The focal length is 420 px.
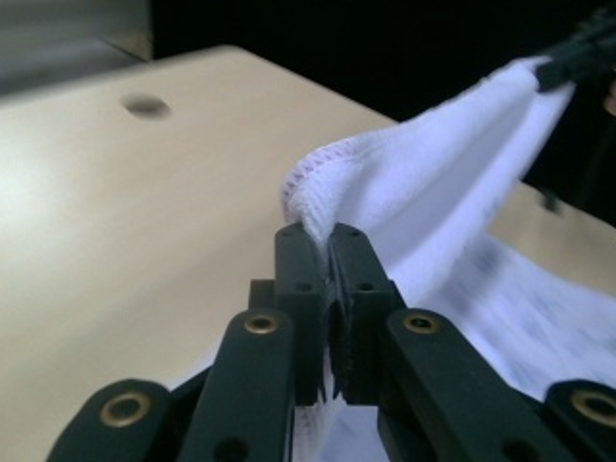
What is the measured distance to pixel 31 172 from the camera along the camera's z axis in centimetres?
34.7

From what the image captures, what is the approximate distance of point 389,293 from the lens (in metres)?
0.08

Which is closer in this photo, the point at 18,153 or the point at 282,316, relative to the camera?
the point at 282,316

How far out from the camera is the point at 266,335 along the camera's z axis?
0.07m

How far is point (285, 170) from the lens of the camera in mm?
440

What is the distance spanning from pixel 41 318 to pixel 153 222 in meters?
0.11

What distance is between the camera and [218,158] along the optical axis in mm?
427

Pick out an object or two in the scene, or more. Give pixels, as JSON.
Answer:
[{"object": "towel", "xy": [447, 181]}]

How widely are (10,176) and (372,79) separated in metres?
0.87

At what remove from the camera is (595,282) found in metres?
0.41

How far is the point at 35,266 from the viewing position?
27.8 cm

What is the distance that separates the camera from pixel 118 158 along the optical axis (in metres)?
0.39

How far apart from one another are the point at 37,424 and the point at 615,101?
474 millimetres

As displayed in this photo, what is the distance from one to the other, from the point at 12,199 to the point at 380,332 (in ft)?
1.16

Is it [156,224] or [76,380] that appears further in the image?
[156,224]

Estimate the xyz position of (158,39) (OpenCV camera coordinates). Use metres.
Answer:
(-0.502, -0.643, 1.364)

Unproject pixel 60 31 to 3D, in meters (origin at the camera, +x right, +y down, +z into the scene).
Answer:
(-0.900, -0.725, 1.446)

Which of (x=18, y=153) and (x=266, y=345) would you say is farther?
(x=18, y=153)
